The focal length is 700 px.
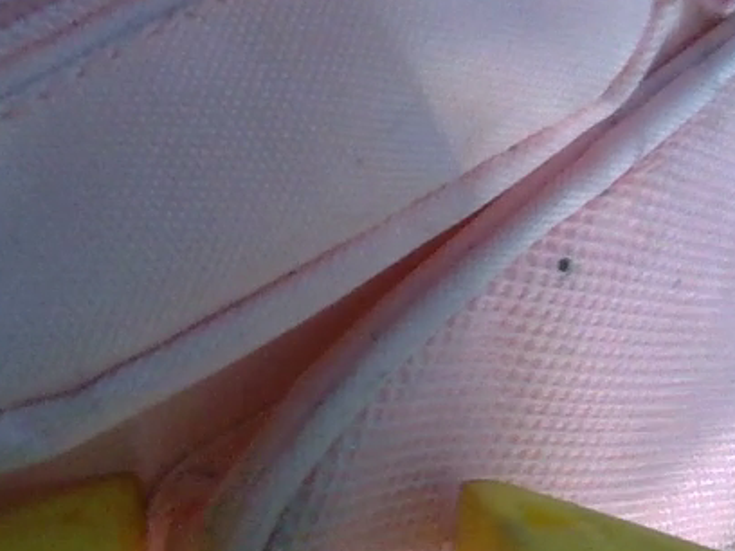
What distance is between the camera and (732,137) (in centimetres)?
11.6

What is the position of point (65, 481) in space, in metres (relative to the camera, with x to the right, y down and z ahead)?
(-0.036, 0.025, 0.080)

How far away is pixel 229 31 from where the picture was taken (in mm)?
74

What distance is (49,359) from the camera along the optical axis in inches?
2.82

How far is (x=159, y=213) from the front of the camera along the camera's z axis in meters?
0.07

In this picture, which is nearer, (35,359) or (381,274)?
(35,359)

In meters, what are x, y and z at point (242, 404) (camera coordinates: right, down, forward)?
(-0.017, 0.017, 0.093)

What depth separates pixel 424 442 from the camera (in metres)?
0.09

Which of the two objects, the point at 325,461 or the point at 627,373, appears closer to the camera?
the point at 325,461

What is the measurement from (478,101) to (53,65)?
0.05 metres

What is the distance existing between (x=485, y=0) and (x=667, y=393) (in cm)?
7.1

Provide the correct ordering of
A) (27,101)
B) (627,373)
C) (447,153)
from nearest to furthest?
(27,101), (447,153), (627,373)

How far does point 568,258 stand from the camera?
10.0 centimetres

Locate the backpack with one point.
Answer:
[308,425]

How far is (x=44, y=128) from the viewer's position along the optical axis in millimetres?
69

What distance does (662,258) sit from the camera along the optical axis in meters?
0.11

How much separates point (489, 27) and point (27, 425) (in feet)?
0.23

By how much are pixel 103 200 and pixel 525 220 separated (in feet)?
0.18
